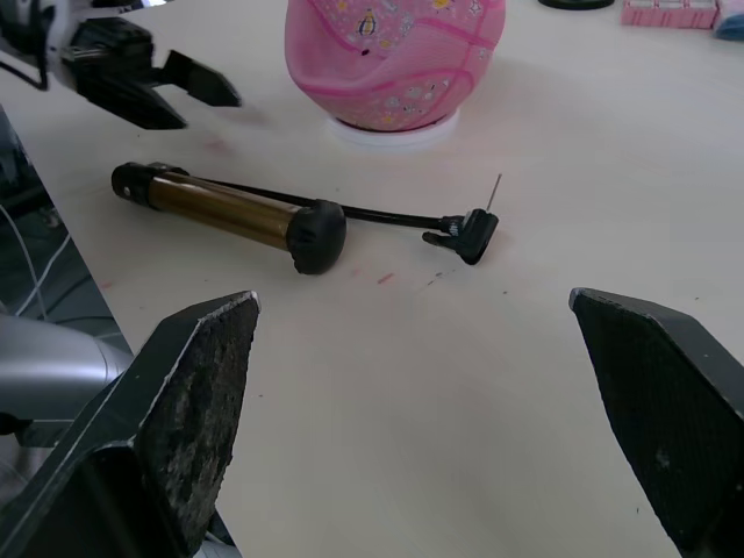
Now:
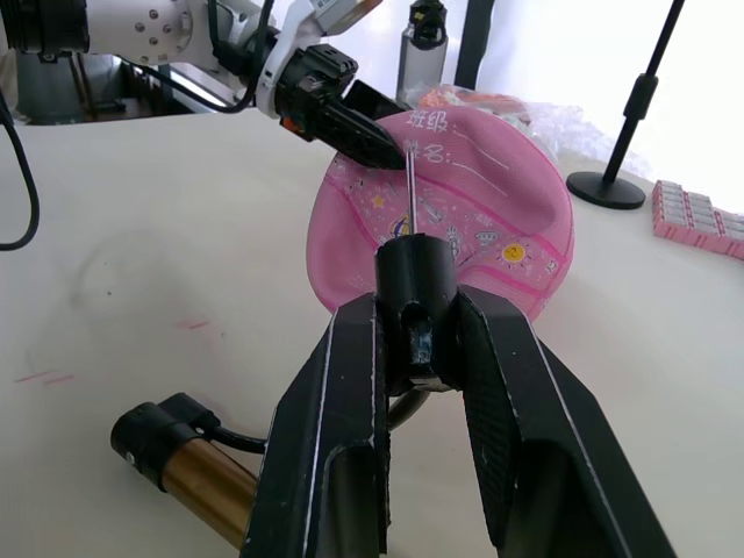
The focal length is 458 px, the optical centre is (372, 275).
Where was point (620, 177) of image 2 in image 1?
out of view
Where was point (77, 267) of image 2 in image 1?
[102, 129]
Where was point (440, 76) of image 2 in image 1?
out of view
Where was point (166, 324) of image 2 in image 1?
[187, 152]
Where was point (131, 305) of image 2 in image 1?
[155, 144]
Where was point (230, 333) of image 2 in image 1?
[240, 148]
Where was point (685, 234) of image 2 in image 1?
[650, 15]
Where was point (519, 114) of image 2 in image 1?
out of view
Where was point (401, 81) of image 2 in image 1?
out of view
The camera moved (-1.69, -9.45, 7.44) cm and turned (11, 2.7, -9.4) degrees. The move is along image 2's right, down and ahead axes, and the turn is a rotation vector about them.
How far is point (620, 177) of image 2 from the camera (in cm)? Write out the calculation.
Match in image 1: out of view, so can't triangulate
Estimated depth: about 66.1 cm
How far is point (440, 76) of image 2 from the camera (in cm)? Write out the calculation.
Match in image 1: out of view, so can't triangulate
Estimated depth: about 83.5 cm
